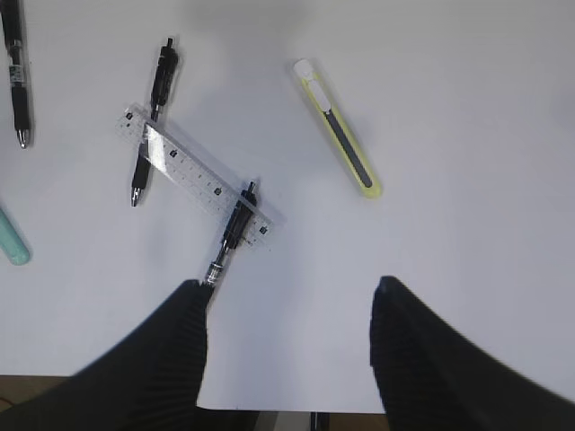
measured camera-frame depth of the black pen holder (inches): Not in frame
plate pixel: Can't see any plate
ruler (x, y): (200, 176)
